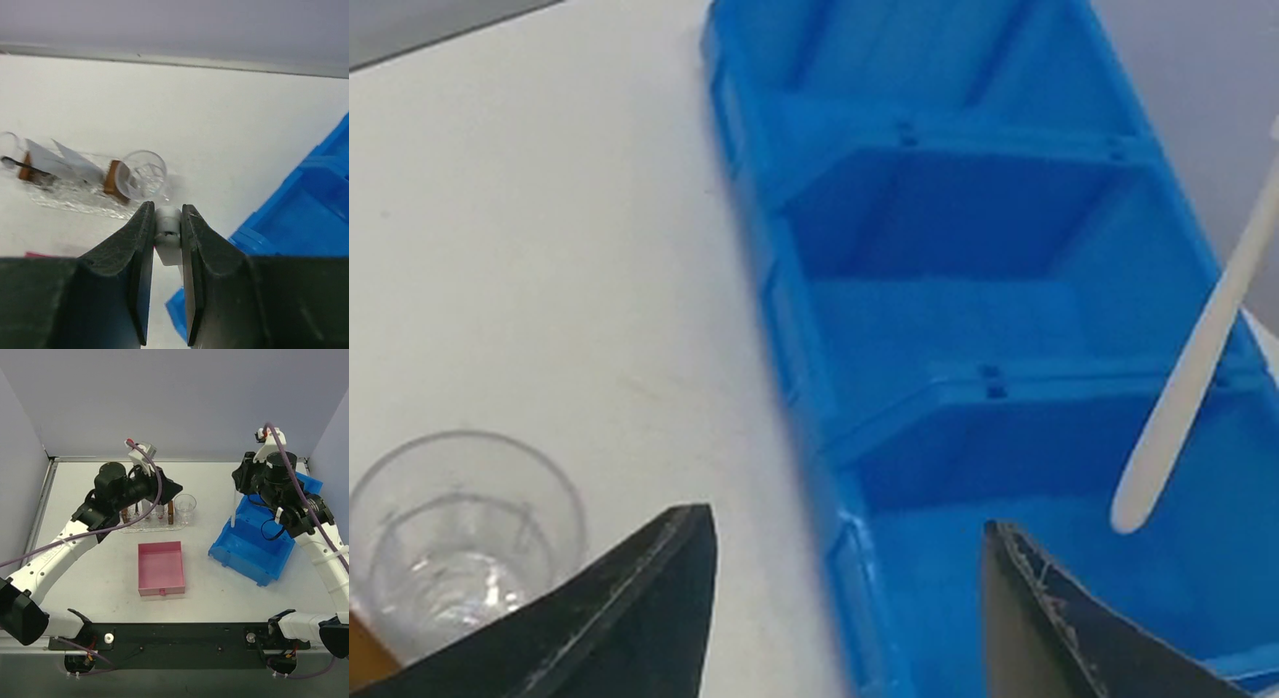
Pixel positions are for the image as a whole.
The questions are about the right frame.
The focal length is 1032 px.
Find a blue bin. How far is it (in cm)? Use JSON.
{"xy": [1040, 304], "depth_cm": 66.2}
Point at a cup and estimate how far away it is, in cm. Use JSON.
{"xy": [459, 534], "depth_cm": 43.2}
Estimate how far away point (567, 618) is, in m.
0.10
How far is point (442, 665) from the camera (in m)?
0.09
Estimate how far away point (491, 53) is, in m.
0.61
